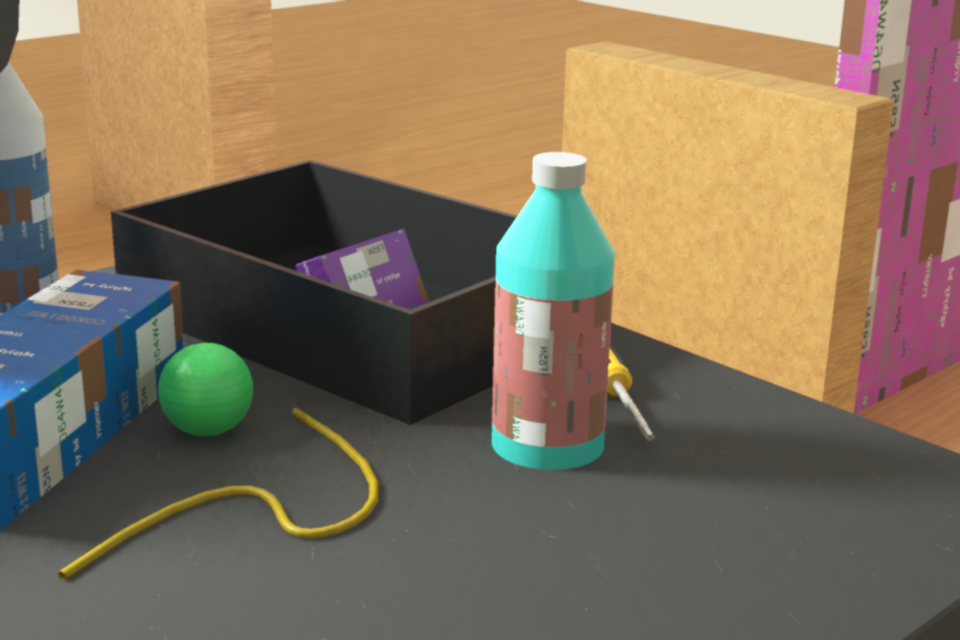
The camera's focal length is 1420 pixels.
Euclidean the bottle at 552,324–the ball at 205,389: 8.2 inches.
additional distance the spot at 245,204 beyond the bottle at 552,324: 13.0 inches.
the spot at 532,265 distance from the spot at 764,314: 56.2 inches.
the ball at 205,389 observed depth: 32.9 inches.
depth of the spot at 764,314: 85.1 inches.
